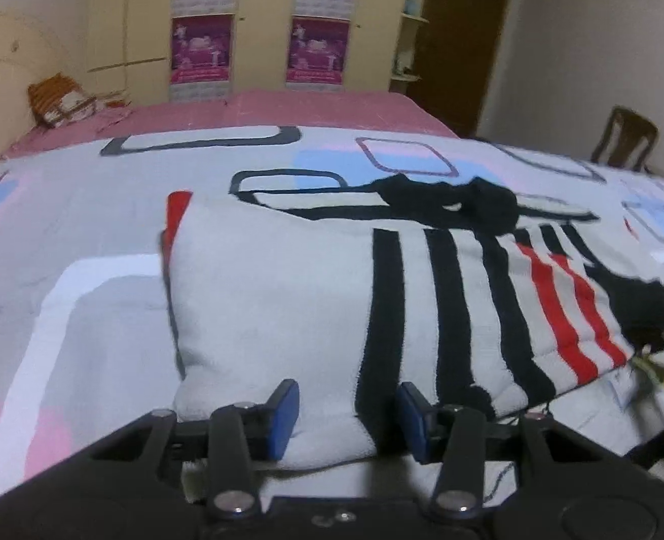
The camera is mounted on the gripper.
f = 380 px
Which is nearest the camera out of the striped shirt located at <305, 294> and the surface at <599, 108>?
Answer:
the striped shirt located at <305, 294>
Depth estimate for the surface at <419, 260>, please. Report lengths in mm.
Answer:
235 millimetres
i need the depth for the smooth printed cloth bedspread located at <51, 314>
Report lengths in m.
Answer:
0.176 metres
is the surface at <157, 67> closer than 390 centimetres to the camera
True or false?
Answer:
true
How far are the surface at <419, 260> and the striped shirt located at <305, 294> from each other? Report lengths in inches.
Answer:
3.2 inches
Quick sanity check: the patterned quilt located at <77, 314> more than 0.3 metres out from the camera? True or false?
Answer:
false
